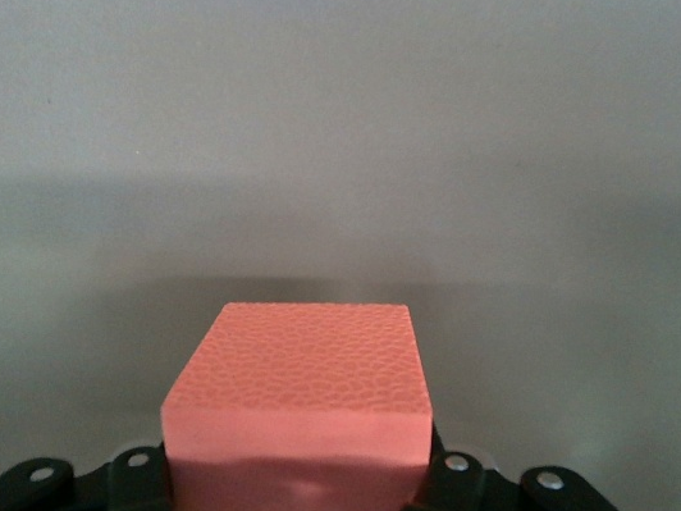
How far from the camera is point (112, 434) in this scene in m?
0.266

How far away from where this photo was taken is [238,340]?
0.143 m

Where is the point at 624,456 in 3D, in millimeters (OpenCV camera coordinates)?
(152, 108, 266)

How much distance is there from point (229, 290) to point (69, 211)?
8.1cm

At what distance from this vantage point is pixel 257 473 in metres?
0.113

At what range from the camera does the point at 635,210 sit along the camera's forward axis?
230mm

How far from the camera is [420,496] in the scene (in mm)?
101

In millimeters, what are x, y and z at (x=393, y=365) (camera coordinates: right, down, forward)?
(14, 28, 128)

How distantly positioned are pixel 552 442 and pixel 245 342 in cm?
20.0

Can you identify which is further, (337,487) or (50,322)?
(50,322)

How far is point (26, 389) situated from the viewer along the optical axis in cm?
25.8

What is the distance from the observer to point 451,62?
0.208 m

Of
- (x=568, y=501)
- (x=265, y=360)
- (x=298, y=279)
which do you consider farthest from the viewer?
(x=298, y=279)

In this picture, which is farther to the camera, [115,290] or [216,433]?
[115,290]

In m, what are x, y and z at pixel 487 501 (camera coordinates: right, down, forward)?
(0.032, 0.053, 0.108)

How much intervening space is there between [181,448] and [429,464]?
57 millimetres

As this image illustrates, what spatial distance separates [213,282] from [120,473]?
132 millimetres

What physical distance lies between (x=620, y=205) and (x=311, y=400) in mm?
188

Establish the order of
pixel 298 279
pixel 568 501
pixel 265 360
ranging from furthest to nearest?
pixel 298 279 > pixel 265 360 > pixel 568 501

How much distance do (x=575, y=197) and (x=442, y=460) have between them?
15.9 cm

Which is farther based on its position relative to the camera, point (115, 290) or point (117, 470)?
point (115, 290)

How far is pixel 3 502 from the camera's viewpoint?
0.322 feet

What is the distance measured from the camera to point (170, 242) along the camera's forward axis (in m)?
0.231
